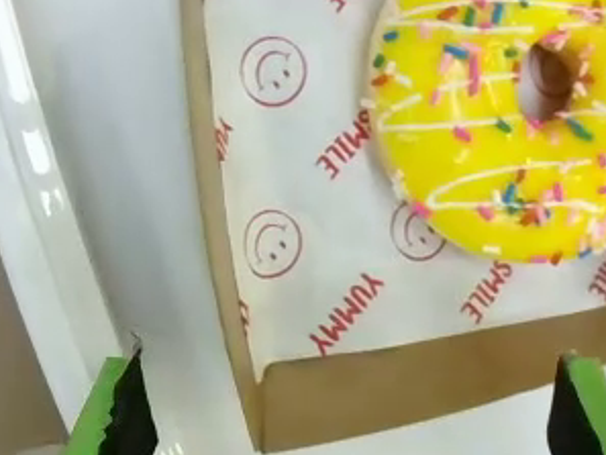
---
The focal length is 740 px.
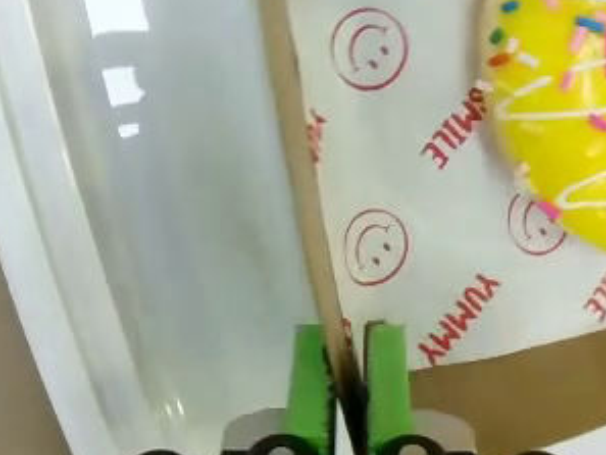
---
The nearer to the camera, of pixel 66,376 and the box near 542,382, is pixel 66,376.
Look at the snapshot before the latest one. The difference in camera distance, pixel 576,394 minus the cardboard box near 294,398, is -0.064 m.
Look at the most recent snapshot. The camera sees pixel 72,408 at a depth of 0.138 m.
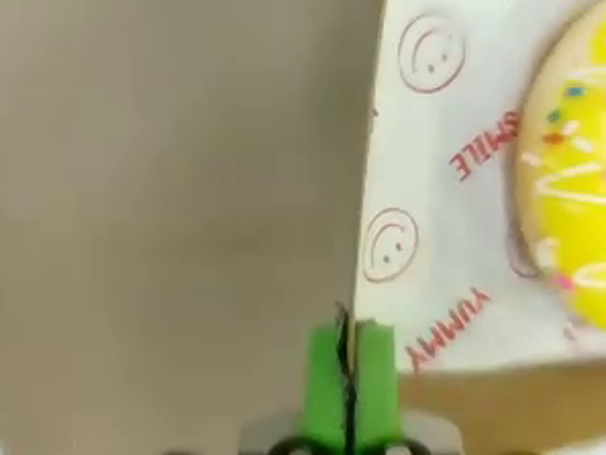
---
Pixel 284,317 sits 0.315 m from the camera.
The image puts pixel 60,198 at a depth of 0.298 m.
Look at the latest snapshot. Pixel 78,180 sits 0.296 m from the camera.
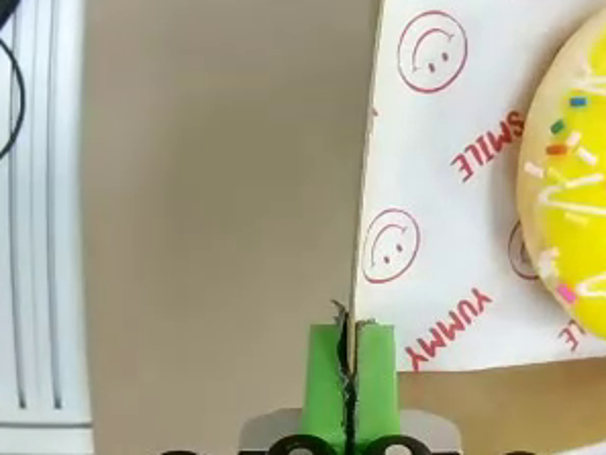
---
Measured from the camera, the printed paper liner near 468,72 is 0.178 m away.
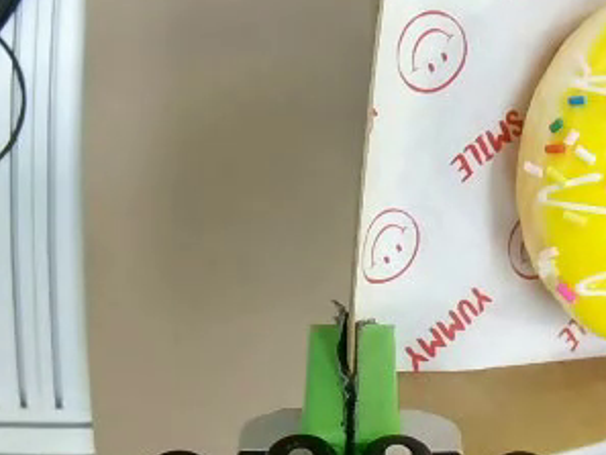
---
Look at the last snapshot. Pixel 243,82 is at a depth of 0.429 m.
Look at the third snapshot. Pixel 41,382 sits 0.321 m from the camera.
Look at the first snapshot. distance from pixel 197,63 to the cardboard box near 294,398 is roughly 0.086 m
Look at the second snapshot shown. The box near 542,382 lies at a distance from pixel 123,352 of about 0.095 m.
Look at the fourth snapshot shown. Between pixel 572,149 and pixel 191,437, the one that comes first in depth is pixel 572,149.
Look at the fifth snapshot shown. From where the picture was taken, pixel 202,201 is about 0.435 m away.
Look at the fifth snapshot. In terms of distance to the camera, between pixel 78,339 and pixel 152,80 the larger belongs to pixel 78,339.
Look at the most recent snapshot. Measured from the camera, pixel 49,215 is 0.554 m away.
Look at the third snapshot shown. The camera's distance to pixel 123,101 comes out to 0.288 m.
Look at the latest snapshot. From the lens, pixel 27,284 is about 0.559 m away.
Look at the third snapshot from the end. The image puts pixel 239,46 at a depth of 0.284 m.
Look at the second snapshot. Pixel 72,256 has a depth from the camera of 0.133 m.
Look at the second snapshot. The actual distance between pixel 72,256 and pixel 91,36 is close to 0.042 m.
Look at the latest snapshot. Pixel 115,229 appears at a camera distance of 0.427 m.
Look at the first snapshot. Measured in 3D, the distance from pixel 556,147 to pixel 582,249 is 0.030 m.
